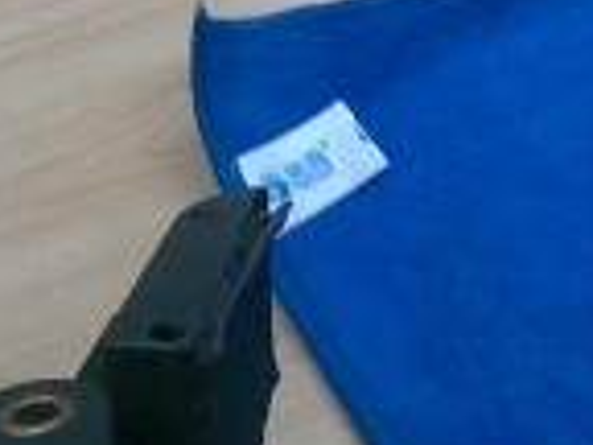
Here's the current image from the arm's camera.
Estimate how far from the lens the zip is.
The camera can't see the zip from here.
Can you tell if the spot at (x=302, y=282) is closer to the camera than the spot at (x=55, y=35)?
Yes
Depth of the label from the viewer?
22.0 cm
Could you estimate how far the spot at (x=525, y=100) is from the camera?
23.8 cm
